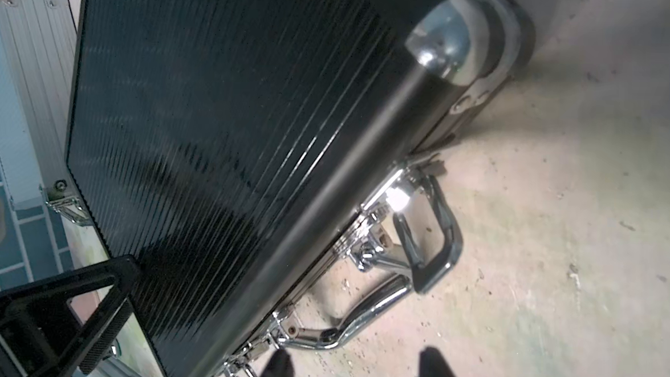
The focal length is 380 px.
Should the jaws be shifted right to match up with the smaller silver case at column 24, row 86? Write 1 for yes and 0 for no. 0
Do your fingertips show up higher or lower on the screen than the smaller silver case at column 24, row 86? Lower.
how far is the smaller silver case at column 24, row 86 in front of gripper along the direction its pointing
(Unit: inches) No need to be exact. 11 in.
